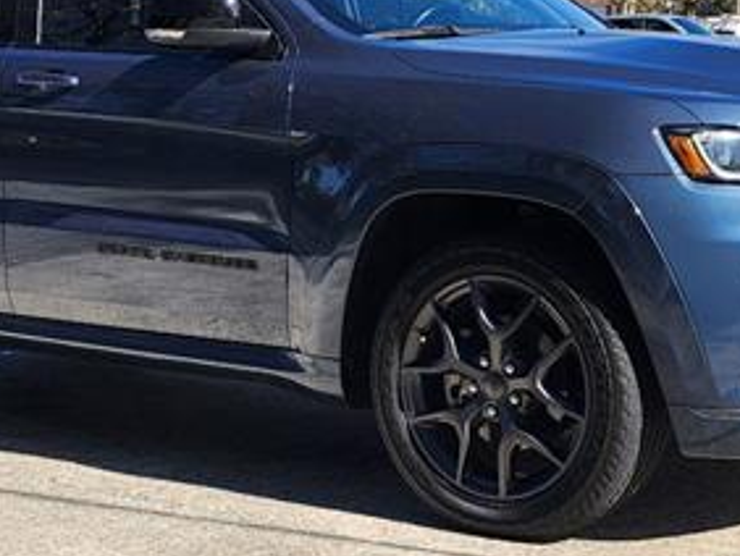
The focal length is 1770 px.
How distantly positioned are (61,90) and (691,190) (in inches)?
82.8

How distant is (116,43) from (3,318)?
1.00 metres

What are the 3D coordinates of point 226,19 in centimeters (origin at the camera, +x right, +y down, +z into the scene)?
(-41, -74, 503)

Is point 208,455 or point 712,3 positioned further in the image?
point 712,3

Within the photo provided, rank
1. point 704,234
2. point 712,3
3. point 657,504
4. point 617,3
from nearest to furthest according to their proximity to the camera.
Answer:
1. point 704,234
2. point 657,504
3. point 617,3
4. point 712,3

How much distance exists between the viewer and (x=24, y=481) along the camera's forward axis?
564 cm

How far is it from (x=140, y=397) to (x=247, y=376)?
174 centimetres

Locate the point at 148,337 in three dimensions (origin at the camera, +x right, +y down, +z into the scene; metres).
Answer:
(-0.68, 0.18, 5.42)

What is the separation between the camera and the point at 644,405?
4.66m

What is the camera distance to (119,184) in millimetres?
5341

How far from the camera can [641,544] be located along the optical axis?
4.81m

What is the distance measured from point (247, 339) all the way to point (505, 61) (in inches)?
44.4

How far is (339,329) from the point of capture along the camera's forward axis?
5.00m

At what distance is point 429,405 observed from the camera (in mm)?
4930

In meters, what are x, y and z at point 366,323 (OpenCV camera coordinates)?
(-0.01, 0.13, 5.09)

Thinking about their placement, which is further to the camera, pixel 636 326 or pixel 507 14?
pixel 507 14

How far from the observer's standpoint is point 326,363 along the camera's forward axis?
506 cm

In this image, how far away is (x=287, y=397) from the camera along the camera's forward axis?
6828mm

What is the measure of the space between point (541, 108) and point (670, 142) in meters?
0.36

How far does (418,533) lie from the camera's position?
4.96 metres

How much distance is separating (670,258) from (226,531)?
1.50 m

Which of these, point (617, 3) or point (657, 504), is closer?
point (657, 504)

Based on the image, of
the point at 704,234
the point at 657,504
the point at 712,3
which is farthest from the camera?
the point at 712,3
